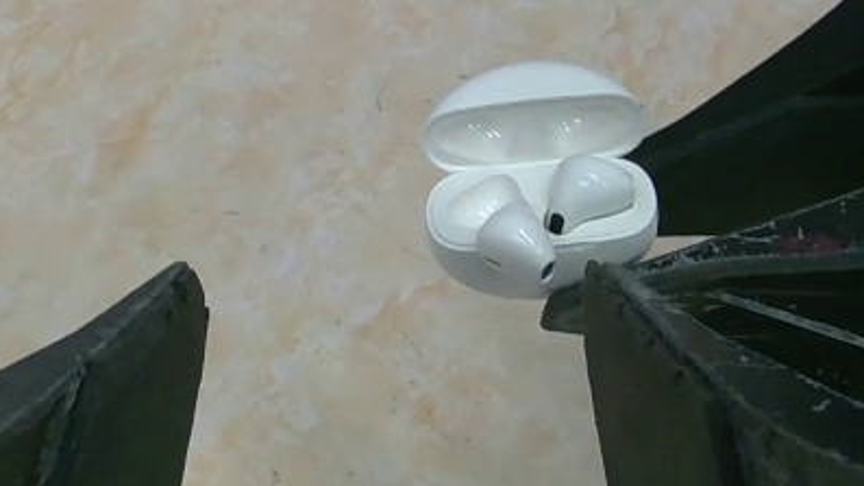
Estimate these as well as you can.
> If the white charging case at column 521, row 118 were laid flat and centered on top of the white earbud at column 588, row 190, would it overhang the edges?
yes
> Imagine arms parked at each side of the frame. Which arm, right or left, would need to stretch more to reach the white earbud at column 588, row 190?
left
> If the camera swivels sideways, in which direction, left or right, is the white earbud at column 588, row 190 lost before it is ever centred?
left
